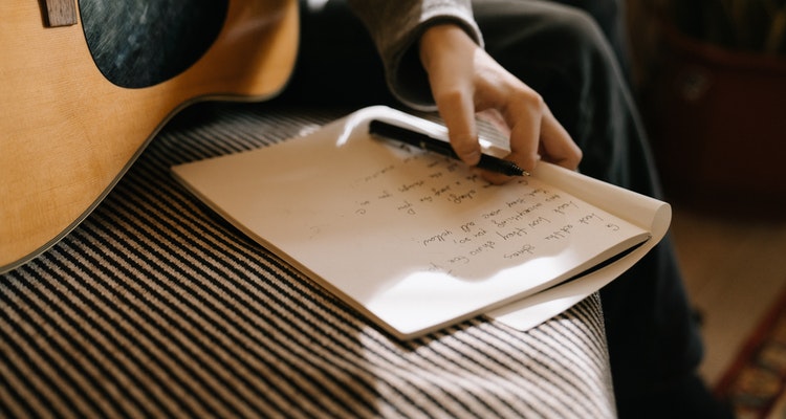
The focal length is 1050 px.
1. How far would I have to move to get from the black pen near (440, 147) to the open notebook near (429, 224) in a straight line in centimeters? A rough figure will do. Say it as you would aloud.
Nine centimetres
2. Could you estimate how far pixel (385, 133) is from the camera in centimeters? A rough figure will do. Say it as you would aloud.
Eighty-two centimetres
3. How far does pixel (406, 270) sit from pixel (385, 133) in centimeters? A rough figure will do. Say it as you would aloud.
Seventeen centimetres
